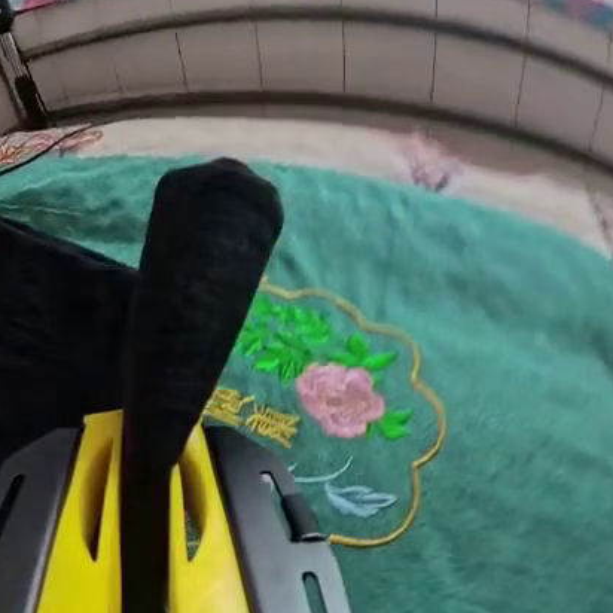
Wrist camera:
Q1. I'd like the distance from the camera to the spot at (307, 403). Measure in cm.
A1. 28.3 cm

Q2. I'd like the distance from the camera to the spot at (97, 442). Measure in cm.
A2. 8.7 cm

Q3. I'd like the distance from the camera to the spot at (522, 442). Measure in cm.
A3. 26.9 cm

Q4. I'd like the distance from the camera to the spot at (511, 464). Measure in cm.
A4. 25.6 cm

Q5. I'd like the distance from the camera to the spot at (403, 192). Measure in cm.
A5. 48.0 cm

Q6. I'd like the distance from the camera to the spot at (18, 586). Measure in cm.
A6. 4.8 cm

